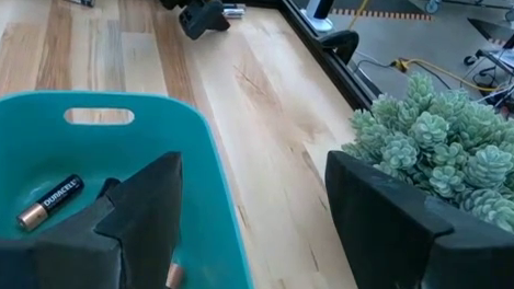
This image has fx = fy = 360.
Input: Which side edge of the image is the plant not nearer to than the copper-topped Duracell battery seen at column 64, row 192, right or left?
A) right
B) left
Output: B
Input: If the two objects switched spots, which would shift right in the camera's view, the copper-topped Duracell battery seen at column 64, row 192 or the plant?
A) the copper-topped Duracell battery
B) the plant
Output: A
